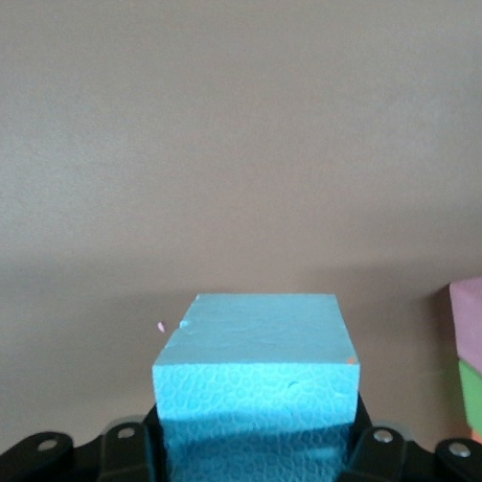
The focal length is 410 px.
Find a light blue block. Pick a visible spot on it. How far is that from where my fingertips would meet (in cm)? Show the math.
Where the fingertips would meet: pixel (264, 408), depth ≈ 16.4 cm
Light blue block: pixel (257, 371), depth ≈ 11.3 cm
Ahead = object depth − fingertip depth = 11.3 − 16.4 = -5.1 cm
Right of the fingertips ≈ 0.1 cm
Down from the fingertips ≈ -3.0 cm
Distance = √(ahead² + right² + down²) = √((-5.1)² + 0.1² + (-3.0)²) = 5.9 cm
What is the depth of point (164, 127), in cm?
29.6
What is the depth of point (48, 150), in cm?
29.5
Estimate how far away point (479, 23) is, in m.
0.294
